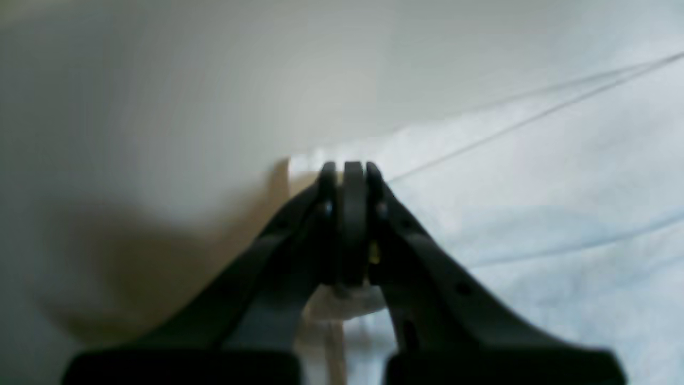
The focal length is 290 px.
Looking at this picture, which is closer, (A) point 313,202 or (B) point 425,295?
(B) point 425,295

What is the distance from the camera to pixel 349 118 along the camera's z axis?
148mm

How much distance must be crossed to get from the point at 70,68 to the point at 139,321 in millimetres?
184

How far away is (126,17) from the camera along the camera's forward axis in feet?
0.583

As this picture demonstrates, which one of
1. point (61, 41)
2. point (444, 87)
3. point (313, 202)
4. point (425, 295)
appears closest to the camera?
point (425, 295)

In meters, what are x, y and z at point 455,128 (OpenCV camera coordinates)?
(0.051, -0.032, 0.138)

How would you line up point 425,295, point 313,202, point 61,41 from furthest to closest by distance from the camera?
point 61,41, point 313,202, point 425,295

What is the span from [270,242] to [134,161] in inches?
6.64

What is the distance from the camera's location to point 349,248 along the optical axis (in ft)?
0.321

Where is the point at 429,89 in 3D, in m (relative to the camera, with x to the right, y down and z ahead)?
(0.038, -0.050, 0.137)

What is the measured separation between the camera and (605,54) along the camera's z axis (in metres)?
0.118

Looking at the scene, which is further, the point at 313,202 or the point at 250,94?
the point at 250,94

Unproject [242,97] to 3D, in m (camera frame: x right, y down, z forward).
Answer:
(-0.058, -0.055, 0.161)

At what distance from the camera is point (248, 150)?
6.50 inches

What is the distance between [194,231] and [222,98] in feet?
0.277

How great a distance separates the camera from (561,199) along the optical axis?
13.1 cm

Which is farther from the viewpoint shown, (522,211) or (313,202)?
(522,211)

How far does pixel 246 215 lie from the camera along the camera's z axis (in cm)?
17.1

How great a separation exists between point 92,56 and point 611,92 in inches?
11.57

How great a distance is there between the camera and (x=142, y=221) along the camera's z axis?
0.643 ft

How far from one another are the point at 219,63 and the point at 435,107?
12.0 cm

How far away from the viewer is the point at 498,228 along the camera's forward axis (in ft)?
0.460

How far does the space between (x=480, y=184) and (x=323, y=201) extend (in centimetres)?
8.4
